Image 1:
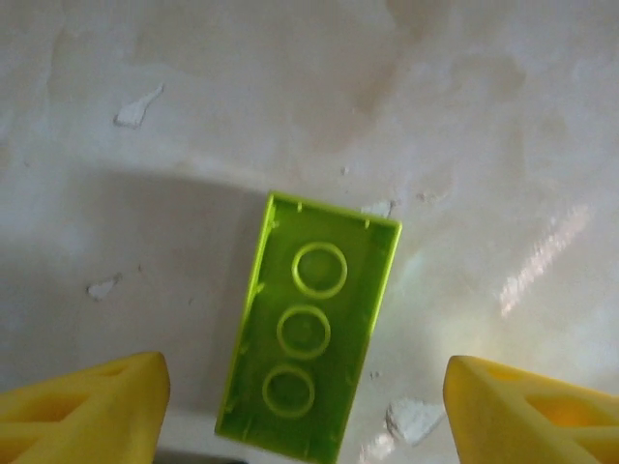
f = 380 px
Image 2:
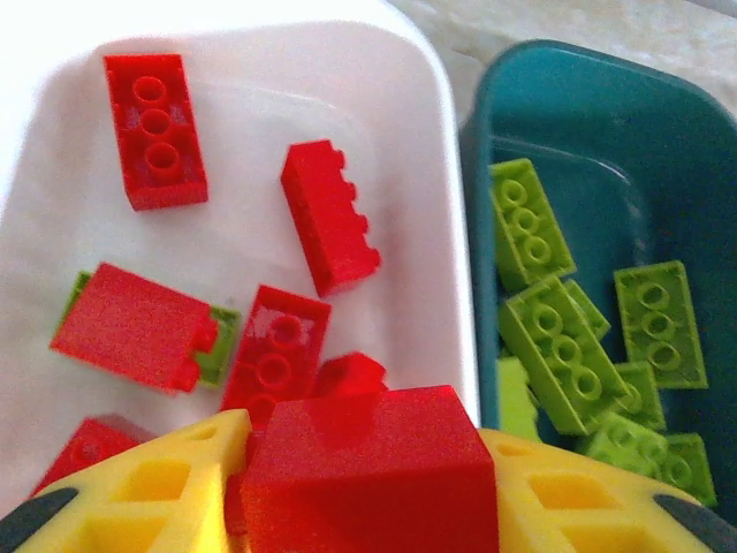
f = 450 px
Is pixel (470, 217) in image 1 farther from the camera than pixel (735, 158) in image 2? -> No.
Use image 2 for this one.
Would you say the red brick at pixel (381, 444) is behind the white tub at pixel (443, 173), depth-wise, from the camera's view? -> No.
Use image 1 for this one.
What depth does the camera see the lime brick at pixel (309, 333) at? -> 9.2 cm.
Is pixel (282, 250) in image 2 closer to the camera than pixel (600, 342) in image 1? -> No.
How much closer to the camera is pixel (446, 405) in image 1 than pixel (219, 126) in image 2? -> 12.4 cm.
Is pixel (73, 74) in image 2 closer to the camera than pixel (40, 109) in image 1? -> No.
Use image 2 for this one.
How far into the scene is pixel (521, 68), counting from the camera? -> 21.0 cm.
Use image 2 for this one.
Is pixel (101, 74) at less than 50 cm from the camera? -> Yes.
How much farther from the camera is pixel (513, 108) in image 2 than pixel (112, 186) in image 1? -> 13.3 cm.
